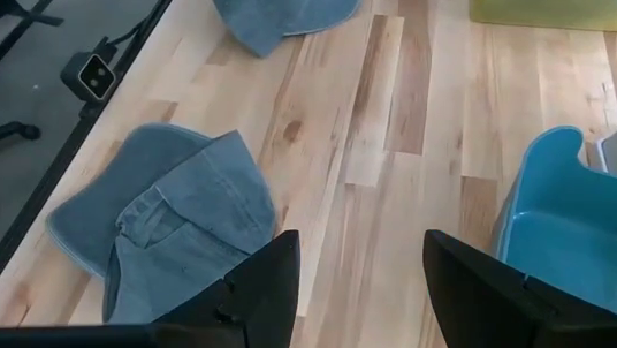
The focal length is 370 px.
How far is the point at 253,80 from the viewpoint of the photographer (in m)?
0.494

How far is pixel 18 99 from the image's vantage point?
1705 mm

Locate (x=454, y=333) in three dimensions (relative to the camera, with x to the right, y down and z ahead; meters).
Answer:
(0.034, 0.037, 0.083)

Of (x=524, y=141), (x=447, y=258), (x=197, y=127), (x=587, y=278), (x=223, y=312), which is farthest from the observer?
(x=197, y=127)

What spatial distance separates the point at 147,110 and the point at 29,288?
0.231 metres

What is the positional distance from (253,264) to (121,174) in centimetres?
38.7

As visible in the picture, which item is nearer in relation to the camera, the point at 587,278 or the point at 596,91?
the point at 587,278

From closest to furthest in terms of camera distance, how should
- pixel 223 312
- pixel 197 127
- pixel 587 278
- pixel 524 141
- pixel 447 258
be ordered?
1. pixel 223 312
2. pixel 447 258
3. pixel 587 278
4. pixel 524 141
5. pixel 197 127

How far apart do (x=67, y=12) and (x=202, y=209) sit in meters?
2.154

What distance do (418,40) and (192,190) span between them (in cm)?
35.4

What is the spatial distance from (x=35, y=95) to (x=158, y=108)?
1.608m

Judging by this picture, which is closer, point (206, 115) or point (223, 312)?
point (223, 312)

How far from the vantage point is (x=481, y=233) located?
360 millimetres

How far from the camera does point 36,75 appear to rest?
1.775 meters

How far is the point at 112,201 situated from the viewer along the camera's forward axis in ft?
1.317

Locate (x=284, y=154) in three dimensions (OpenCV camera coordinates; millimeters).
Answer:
(-26, -22, 430)

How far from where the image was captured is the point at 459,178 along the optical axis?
39.3 cm

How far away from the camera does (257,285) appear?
0.071 m

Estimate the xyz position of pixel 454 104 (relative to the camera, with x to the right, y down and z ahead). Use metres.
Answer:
(0.177, -0.085, 0.444)

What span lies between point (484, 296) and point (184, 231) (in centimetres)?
35.4

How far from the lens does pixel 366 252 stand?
363 millimetres

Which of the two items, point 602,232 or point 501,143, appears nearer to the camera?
point 602,232

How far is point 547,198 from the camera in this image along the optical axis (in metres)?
0.342
